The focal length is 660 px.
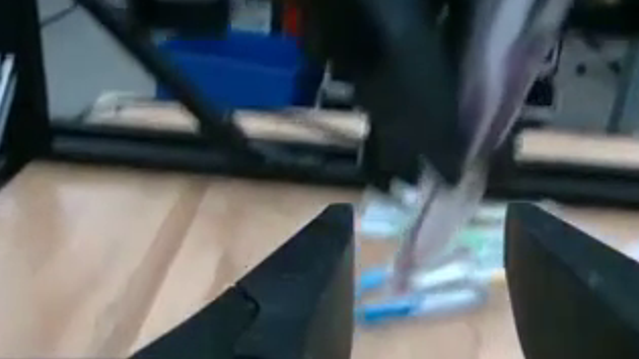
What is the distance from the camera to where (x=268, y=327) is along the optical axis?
0.216ft

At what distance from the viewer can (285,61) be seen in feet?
7.83

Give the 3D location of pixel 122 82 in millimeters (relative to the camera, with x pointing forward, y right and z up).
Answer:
(2944, -871, 439)

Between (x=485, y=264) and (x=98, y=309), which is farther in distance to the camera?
(x=485, y=264)

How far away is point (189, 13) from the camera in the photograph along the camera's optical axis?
208 mm

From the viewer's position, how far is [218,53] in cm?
239.8

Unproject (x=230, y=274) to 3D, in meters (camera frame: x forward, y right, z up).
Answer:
(0.527, -0.069, -0.073)

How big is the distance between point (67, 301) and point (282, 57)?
6.511 ft

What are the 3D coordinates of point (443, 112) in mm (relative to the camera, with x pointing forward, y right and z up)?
(150, 29, 16)

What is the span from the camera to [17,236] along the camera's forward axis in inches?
22.10

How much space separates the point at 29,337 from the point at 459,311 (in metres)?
0.30

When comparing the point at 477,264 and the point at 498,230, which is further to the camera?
the point at 498,230

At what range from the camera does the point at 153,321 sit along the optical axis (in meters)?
0.48

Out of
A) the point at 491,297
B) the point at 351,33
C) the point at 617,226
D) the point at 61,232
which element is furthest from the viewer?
the point at 617,226

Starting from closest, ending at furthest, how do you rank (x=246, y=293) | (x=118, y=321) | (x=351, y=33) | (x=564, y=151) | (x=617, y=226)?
(x=246, y=293)
(x=351, y=33)
(x=118, y=321)
(x=617, y=226)
(x=564, y=151)

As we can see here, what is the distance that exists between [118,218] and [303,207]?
0.16 meters

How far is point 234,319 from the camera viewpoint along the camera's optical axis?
68mm

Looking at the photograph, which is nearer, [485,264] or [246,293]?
[246,293]

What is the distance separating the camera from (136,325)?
0.47m

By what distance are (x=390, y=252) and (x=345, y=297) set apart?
478 mm

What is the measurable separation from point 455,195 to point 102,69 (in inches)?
123.35

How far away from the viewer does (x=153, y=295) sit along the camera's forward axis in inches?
19.76

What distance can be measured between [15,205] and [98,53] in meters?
2.86
